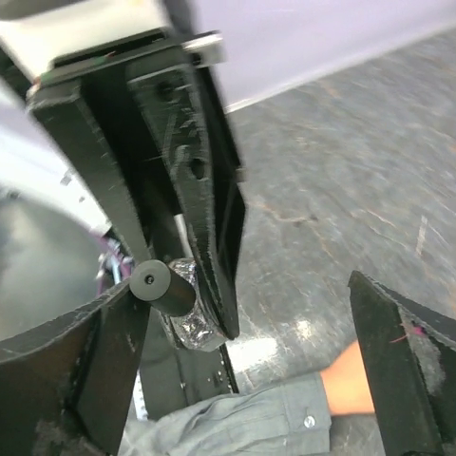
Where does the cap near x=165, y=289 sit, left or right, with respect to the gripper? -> left
